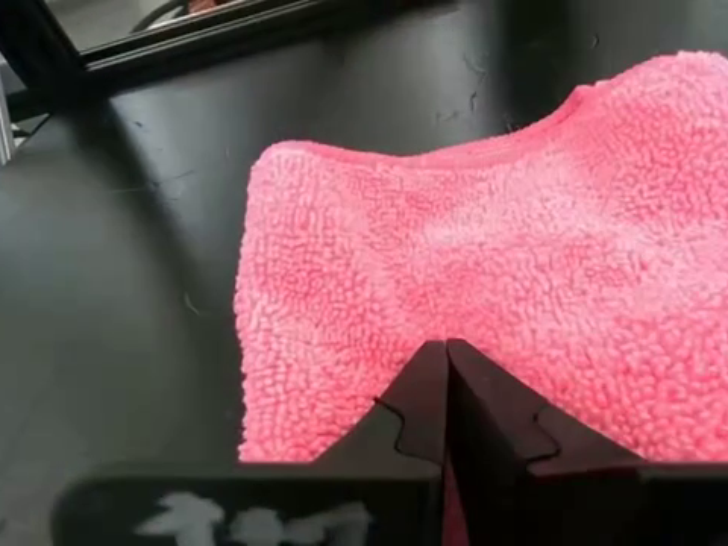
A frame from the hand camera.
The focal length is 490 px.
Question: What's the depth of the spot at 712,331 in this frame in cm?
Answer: about 10 cm

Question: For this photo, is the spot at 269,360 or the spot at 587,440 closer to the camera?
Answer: the spot at 587,440

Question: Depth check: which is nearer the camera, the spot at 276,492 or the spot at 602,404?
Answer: the spot at 276,492

